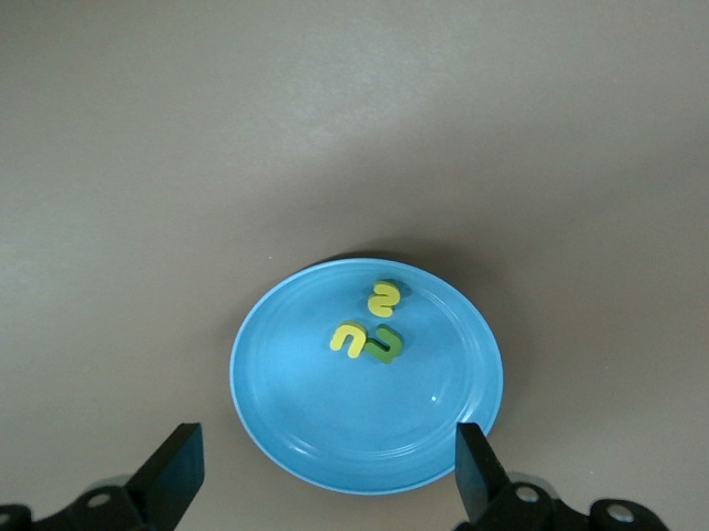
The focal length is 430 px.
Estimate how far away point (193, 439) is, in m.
0.141
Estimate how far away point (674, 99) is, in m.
0.262
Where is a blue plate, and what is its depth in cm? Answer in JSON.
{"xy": [360, 425], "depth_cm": 34.0}
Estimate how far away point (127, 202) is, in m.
0.299
